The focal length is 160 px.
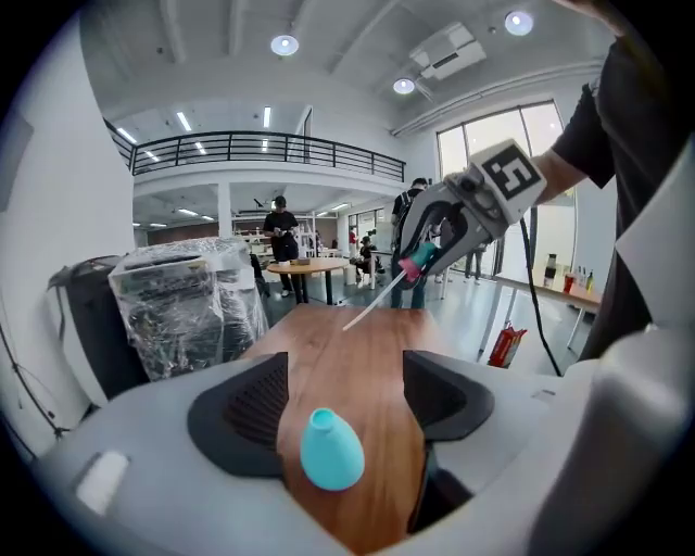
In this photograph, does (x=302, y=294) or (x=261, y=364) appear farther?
(x=302, y=294)

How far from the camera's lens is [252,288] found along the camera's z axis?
2.066 ft

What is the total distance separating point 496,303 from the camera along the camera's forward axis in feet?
3.557

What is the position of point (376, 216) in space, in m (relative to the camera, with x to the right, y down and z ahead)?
(1.001, -1.943, 5.414)

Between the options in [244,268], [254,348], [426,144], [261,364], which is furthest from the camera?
[426,144]

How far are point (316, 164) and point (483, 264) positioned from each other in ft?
15.534

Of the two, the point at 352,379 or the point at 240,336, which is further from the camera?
the point at 240,336

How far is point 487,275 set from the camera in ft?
11.003

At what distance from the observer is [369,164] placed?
4.230 metres

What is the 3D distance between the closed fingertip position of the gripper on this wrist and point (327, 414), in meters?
0.095

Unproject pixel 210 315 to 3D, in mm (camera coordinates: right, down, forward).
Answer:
(-386, 120, 377)

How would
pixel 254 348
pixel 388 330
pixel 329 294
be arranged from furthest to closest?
pixel 329 294 → pixel 388 330 → pixel 254 348

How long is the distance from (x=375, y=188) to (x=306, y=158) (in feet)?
6.510

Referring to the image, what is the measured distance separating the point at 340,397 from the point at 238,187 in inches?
167.06

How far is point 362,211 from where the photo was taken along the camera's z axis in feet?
17.726

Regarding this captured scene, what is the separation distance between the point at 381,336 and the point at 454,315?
198.4 cm

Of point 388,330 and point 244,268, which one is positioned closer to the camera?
point 388,330

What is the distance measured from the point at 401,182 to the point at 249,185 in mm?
4224

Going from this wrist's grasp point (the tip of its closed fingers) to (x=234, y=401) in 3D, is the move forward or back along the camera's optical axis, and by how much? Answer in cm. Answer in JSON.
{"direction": "back", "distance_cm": 6.9}

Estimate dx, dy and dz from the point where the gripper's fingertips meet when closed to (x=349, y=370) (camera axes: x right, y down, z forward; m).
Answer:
(-0.003, 0.179, 0.246)

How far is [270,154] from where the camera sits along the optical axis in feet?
10.156

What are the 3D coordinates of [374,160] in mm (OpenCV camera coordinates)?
(791, -3310, 4216)

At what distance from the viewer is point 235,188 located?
3035 millimetres

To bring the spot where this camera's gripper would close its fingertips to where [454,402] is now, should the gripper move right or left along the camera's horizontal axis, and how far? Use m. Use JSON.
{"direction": "right", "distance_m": 0.027}

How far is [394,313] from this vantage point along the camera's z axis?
2.128 feet

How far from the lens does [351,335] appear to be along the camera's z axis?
506 millimetres

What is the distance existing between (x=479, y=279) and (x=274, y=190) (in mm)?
5470
